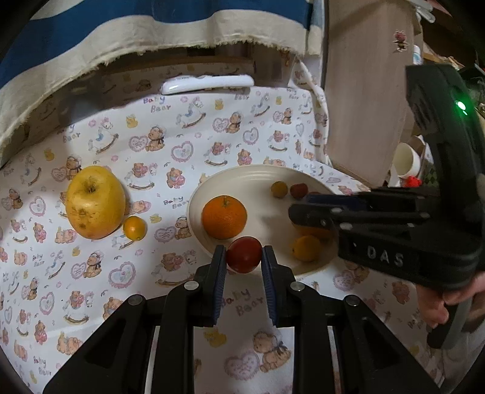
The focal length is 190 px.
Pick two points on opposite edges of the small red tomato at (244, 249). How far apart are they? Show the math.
True size ≈ 2.5 cm
Opposite edges: (244, 236), (244, 273)
Size in the image = 273 - 236 = 37 px
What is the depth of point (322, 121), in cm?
37.4
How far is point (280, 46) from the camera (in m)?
0.191
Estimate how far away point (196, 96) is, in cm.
23.2
